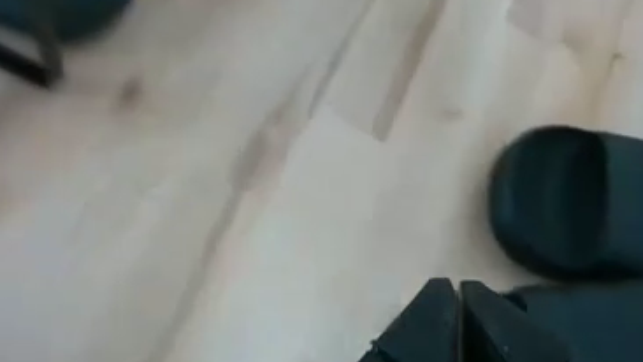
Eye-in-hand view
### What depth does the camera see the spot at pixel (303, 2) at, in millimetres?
about 345 millimetres

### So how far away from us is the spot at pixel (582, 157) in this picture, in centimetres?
about 32.1 centimetres

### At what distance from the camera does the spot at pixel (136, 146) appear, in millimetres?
about 289 millimetres

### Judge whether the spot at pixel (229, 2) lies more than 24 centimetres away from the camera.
yes

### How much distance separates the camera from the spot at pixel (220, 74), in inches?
about 12.4 inches

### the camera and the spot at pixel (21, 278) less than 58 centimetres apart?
yes

